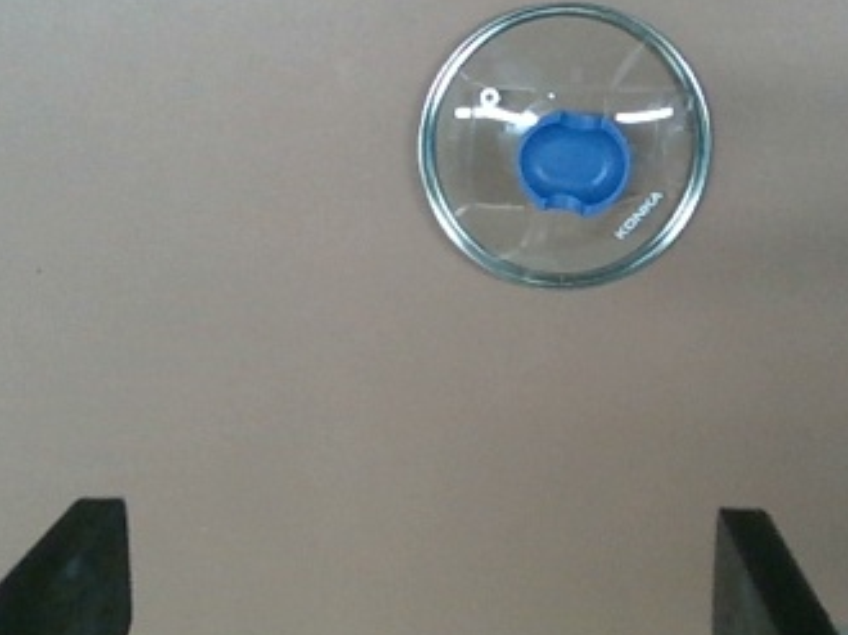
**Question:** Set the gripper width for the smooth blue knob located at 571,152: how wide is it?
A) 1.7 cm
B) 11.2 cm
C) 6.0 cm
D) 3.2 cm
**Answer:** C

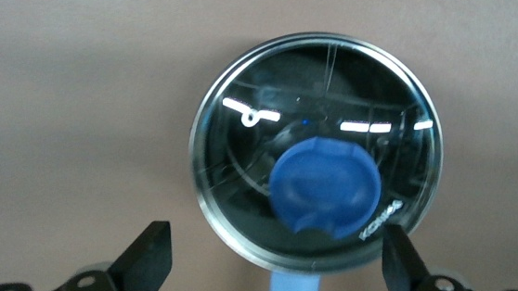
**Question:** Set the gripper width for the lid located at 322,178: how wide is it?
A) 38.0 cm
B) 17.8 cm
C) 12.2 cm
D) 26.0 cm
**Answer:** B

